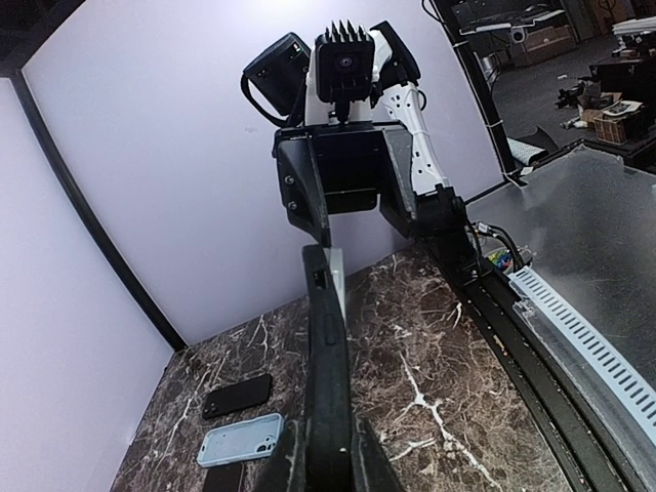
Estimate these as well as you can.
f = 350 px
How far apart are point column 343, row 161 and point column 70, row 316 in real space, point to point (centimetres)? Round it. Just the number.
73

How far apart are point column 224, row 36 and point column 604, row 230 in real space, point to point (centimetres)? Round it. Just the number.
84

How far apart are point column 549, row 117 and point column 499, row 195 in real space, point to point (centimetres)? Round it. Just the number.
347

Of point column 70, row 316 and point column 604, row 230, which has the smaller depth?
point column 604, row 230

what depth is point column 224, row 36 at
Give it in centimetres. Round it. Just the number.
67

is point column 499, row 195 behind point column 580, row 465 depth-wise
yep

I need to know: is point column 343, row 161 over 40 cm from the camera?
nope

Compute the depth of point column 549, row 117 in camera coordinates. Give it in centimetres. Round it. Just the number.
315

